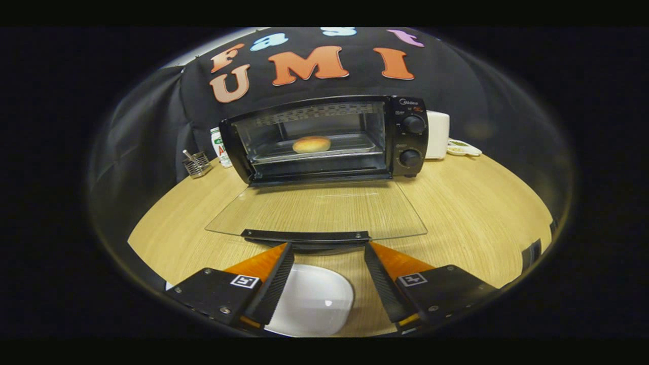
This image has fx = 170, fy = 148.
> I want the one farther from the camera, the white box @ 438,134 or the spot at 236,92.
The spot at 236,92.
> How do the white plate @ 317,301 and the dark handle @ 305,235 compare, which is closer to the camera?
The white plate.
> Please tell me the depth of the black toaster oven @ 405,137 as seen from the camera. Answer in cm. A rough figure will do.
23 cm.
> What's nearer the camera in this picture, the round bread bun @ 311,144 or the small dish @ 462,147?
The round bread bun.
> Who is nearer to the camera, the carton @ 219,146 or the spot at 328,165?
The spot at 328,165.
